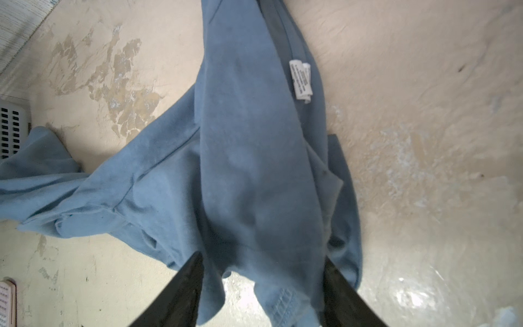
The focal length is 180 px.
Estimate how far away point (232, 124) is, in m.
0.122
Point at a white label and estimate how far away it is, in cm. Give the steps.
Pixel: (301, 80)
Endpoints: (299, 60), (306, 103)
Size in the image = √((306 - 299)² + (103 - 60)²) = 44 px
Physical size ≈ 3.0 cm
Depth = focal length × physical size / size in the image = 180 × 3.0 / 44 = 12.3 cm
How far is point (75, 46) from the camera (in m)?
0.312
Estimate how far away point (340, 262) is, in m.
0.133
